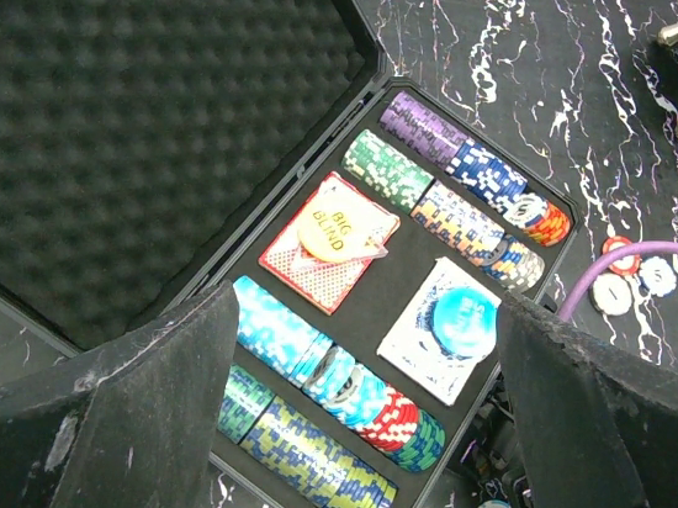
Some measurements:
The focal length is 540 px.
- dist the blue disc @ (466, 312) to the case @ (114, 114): 27.0 cm.
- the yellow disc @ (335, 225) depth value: 37.9 cm.
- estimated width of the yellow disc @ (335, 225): 5.4 cm.
